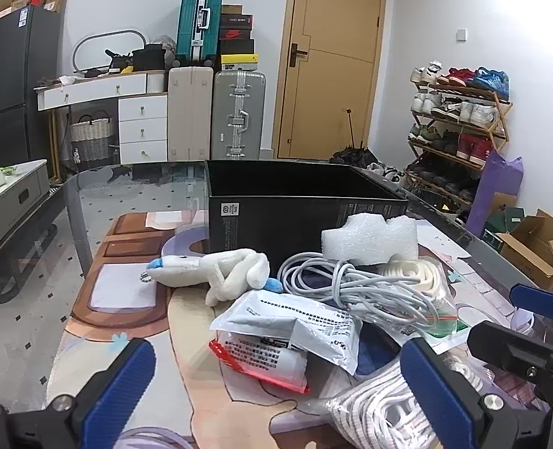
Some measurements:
How far from the camera would you say the point at x=373, y=95 is in millimetres? Digits only.
2519

Straight-line distance, the point at x=255, y=350 to the point at x=113, y=400 in millimetres? Digits only.
93

How distant is the point at x=102, y=97 from the point at x=425, y=411 in millimetres? Digits only.
2147

camera to the point at x=425, y=411 longer than camera to the point at x=255, y=350?
no

how much farther is the point at x=102, y=97 compared to the point at x=113, y=400
(in millimetres) Digits only.
1517

Give me the depth of the point at x=439, y=225. (in millimetres) Digits only.
439

How far is the point at x=367, y=310 from me, looking through this camera in millimetres? Digits only.
173

What's the spatial distance between the point at x=373, y=95 and the point at x=439, y=225 in millimetres? Digits only.
2515

